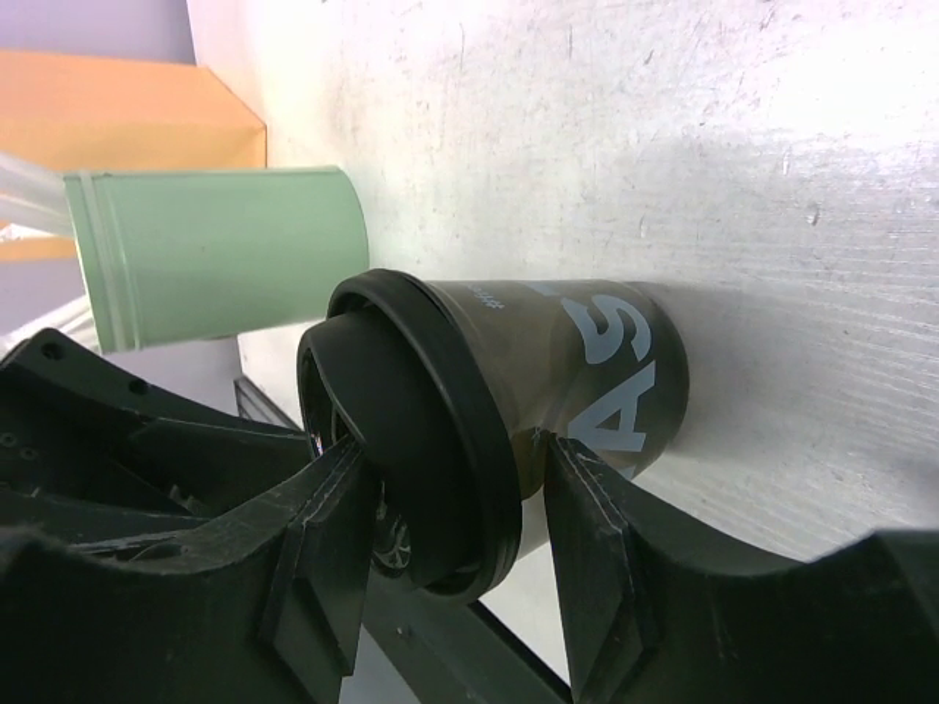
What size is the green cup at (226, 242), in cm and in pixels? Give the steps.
Actual size ~ 15.5 cm
Endpoints: (81, 264), (363, 223)
Size in pixels = sqrt((363 - 81)**2 + (264 - 223)**2) = 285 px
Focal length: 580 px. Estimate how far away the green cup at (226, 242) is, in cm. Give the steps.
Distance from the camera = focal length * actual size / size in pixels = 580 * 15.5 / 285 = 31.5 cm
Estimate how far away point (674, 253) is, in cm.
18.2
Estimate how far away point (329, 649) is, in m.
0.093
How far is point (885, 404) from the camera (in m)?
0.140
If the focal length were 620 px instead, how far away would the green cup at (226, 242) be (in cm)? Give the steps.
Distance from the camera = focal length * actual size / size in pixels = 620 * 15.5 / 285 = 33.7 cm
